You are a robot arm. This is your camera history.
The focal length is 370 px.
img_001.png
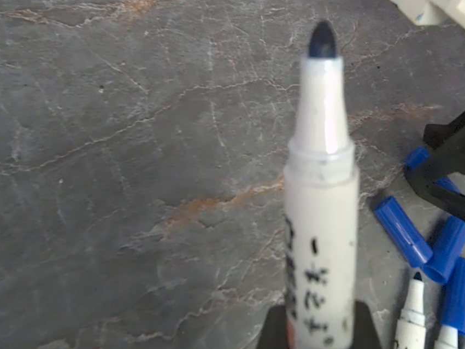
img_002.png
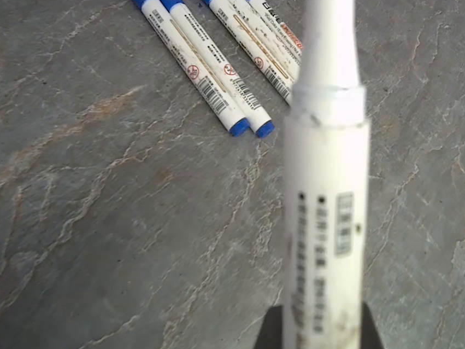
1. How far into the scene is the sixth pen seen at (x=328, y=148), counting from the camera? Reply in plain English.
Somewhere near 52 mm.
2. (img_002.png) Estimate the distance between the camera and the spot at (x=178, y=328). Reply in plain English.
205 mm.
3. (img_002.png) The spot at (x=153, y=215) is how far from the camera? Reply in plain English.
Looks like 218 mm.
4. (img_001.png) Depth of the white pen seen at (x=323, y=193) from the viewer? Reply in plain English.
60 mm.
